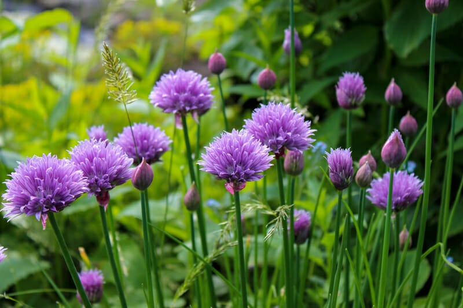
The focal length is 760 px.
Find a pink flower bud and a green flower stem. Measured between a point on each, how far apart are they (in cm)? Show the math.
Pink flower bud: at (142, 175), depth ~ 35.1 cm
Green flower stem: at (427, 164), depth ~ 36.1 cm
Offset in the image plane ~ 13.5 cm
Depth offset = 36.1 - 35.1 = 1.0 cm
Total distance = sqrt(offset in the image plane**2 + depth offset**2) = sqrt(13.5**2 + 1.0**2) = 13.5 cm
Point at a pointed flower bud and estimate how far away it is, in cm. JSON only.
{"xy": [393, 150], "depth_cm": 34.8}
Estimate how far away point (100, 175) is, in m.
0.35
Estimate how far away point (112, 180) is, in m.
0.35
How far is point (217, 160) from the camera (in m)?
0.33
